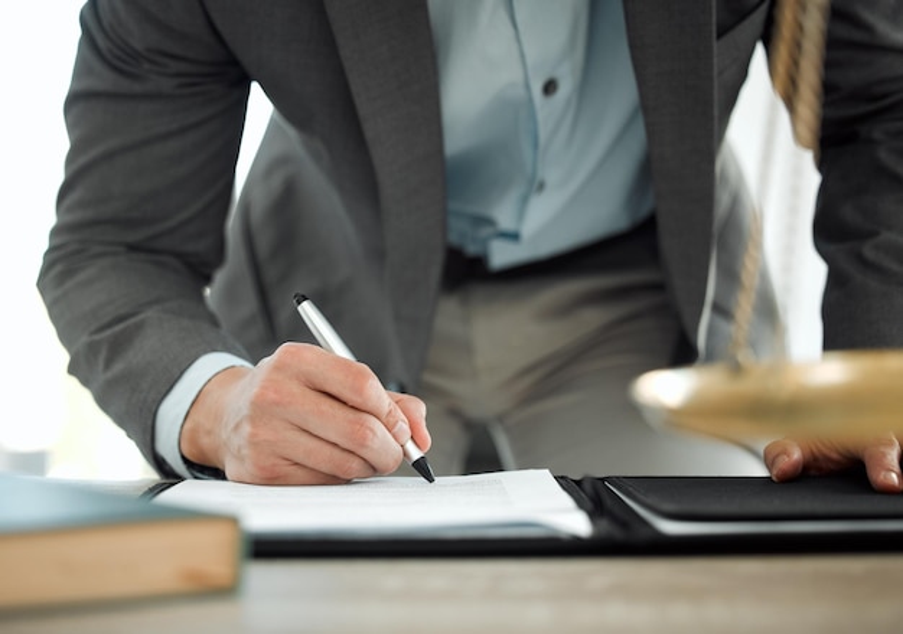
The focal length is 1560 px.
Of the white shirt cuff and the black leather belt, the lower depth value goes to the white shirt cuff.
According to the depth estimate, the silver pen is 920 mm from the camera.
